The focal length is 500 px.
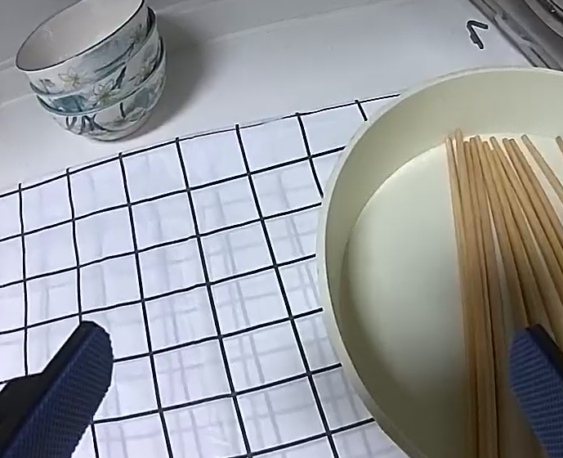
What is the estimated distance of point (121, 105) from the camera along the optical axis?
1.204ft

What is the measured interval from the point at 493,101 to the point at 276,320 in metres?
0.215

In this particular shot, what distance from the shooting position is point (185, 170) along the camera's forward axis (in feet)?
1.228

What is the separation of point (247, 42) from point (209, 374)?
1.079ft

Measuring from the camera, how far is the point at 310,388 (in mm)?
293

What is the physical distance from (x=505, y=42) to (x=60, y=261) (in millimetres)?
460

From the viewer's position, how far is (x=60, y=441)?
0.080 metres

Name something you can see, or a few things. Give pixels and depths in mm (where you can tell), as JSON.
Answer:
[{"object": "chopsticks", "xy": [525, 253], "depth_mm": 296}, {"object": "bowl", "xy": [337, 261]}]

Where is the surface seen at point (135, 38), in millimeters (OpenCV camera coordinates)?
(-111, -140, 344)

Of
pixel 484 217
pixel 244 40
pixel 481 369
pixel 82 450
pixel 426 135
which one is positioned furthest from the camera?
pixel 244 40

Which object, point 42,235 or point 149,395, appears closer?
point 149,395

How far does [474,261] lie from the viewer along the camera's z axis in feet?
0.967

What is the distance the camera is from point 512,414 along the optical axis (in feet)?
0.800

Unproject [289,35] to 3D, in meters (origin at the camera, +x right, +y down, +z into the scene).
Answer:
(0.007, -0.195, 0.481)

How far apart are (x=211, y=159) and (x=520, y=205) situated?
8.97 inches

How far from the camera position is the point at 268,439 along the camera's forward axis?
277 mm

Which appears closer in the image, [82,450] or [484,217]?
[82,450]

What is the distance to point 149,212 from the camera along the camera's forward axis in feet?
1.206
